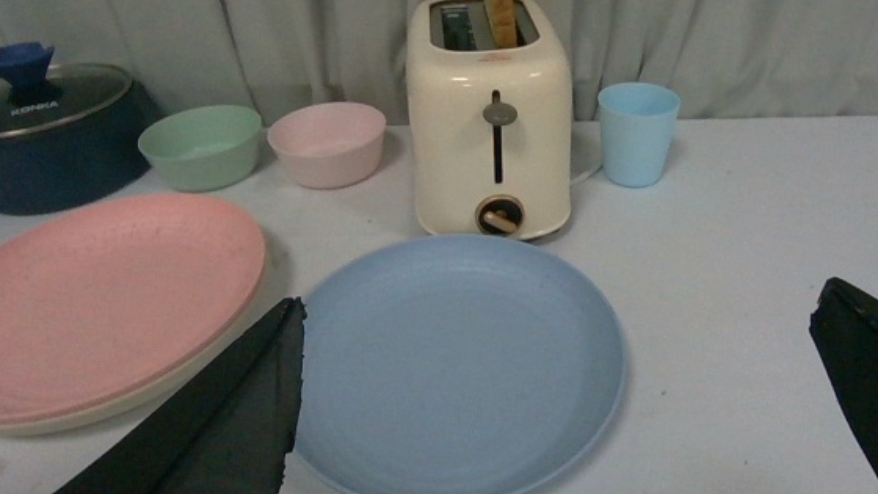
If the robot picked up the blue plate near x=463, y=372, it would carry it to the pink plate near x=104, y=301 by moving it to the left in the frame.
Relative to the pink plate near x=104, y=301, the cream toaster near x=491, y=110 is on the right in the image.
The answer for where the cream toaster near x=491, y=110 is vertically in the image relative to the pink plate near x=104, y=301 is up.
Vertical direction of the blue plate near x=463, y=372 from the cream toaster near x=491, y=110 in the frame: down
